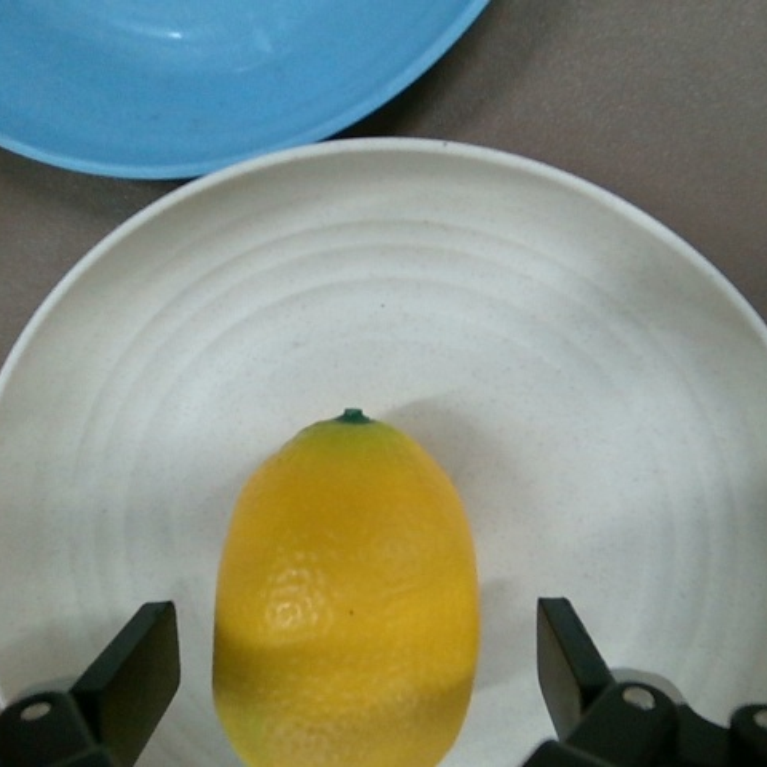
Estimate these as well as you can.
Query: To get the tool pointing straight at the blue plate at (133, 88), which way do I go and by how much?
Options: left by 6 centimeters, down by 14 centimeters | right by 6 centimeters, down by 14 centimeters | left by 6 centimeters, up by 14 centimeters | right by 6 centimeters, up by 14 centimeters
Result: left by 6 centimeters, up by 14 centimeters
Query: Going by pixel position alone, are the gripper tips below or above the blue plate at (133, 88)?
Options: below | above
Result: below
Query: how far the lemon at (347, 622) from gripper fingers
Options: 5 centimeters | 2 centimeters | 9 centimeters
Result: 5 centimeters
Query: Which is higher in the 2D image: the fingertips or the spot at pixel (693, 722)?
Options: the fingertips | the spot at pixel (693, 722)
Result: the fingertips
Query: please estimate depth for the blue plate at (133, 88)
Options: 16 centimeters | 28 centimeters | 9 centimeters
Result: 16 centimeters
